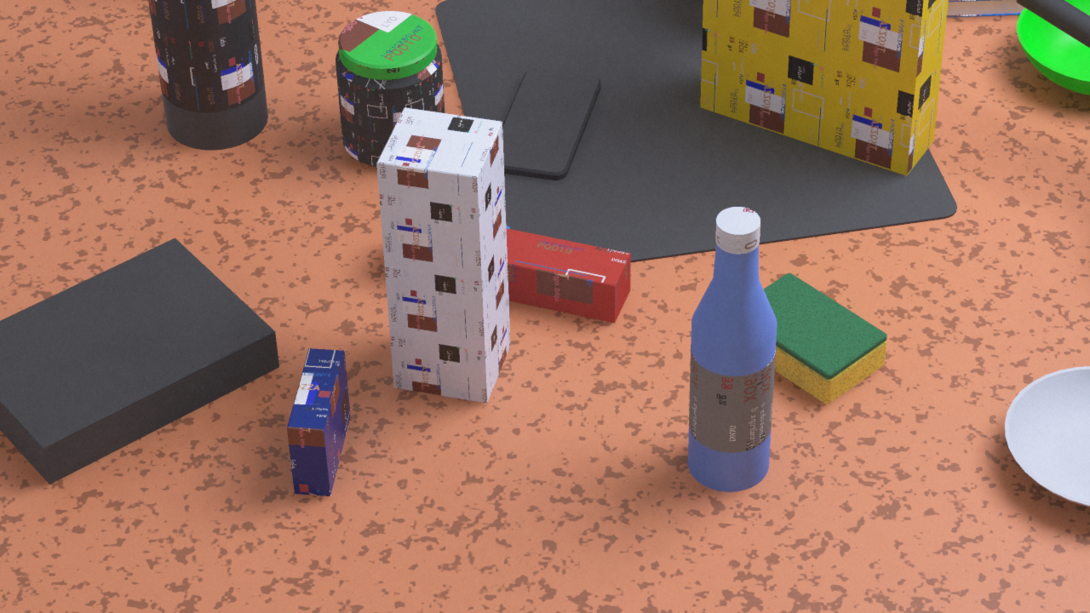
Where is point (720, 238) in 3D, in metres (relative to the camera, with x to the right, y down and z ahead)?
(0.119, -0.046, 1.734)

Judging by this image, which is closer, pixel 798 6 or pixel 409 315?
pixel 409 315

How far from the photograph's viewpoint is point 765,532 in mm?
1833

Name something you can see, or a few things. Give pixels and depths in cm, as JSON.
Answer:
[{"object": "box", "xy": [124, 358], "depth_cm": 192.8}, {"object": "sponge", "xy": [822, 340], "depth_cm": 193.9}]

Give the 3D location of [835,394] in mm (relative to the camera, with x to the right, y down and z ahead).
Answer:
(219, 67, 1930)

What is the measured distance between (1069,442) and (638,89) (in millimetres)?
543

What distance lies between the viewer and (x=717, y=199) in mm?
2116

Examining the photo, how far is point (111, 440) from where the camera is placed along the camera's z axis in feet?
6.23

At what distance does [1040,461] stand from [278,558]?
55.9 centimetres

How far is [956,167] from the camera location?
214.7cm

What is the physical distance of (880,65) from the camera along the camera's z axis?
2079mm

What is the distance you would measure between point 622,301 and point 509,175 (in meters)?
0.19

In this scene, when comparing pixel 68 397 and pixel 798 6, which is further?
pixel 798 6

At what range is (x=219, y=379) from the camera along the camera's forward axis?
6.356 ft

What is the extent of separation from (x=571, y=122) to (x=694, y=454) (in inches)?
16.86

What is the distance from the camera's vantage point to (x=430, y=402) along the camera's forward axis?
76.45 inches

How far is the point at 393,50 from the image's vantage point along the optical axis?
2.10 m
